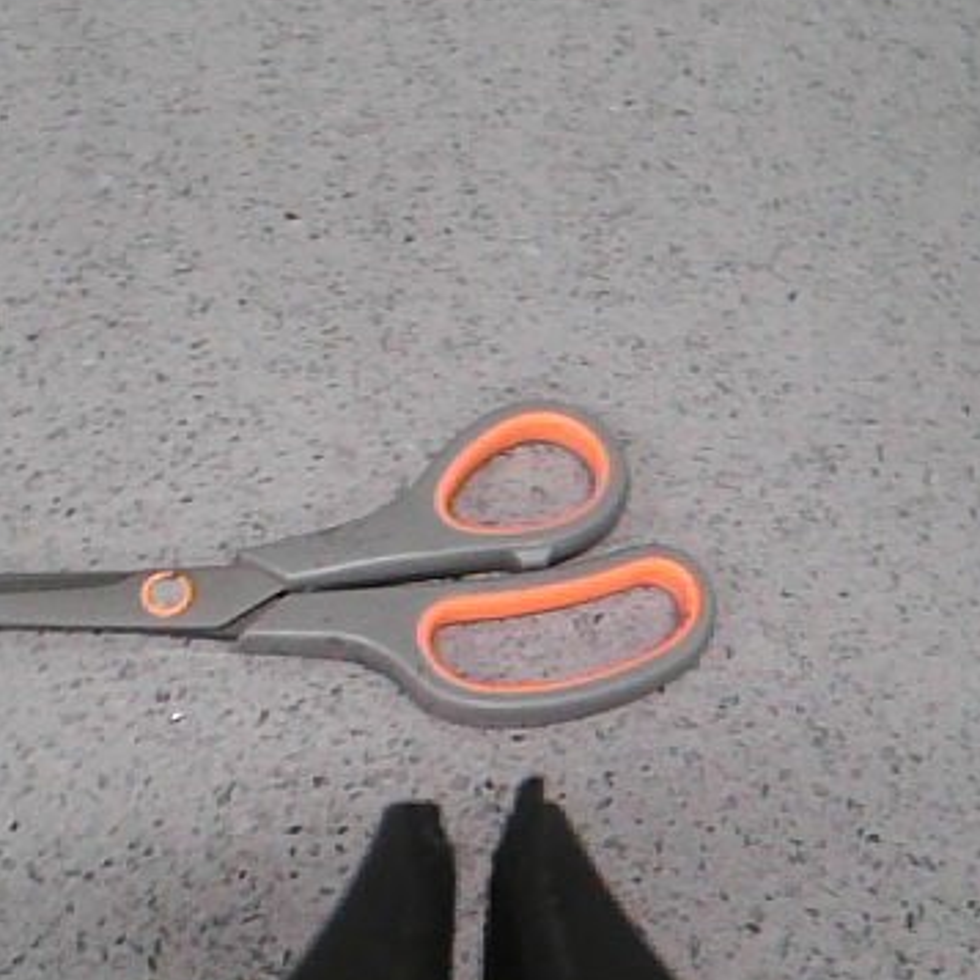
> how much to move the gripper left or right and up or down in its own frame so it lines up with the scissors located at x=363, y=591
0.9 inches to the left and 1.9 inches down
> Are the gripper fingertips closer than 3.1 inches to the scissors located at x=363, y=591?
nope
